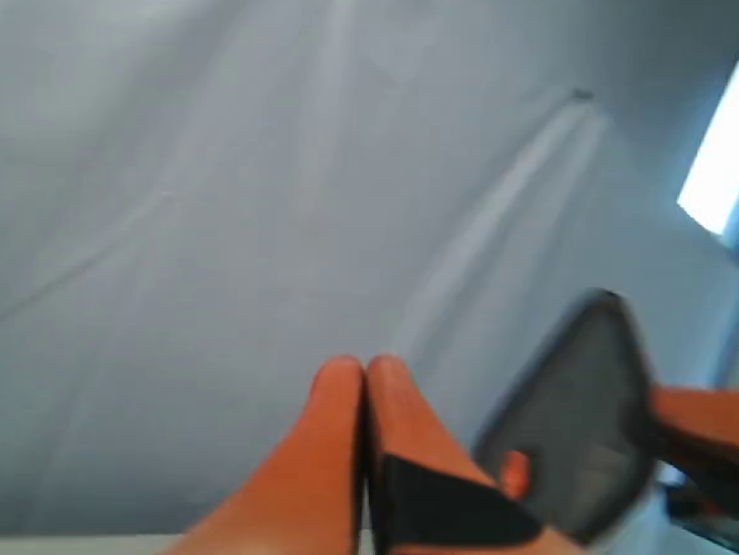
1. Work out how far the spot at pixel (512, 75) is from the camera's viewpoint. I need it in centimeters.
109.6 cm.
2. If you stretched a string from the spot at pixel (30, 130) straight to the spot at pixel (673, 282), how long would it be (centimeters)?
145.7 cm.
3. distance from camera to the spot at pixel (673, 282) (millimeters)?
1578 mm.
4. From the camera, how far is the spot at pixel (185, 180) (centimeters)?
77.2 cm.
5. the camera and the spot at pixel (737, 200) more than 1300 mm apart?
Yep.
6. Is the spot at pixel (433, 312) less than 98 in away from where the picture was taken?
Yep.
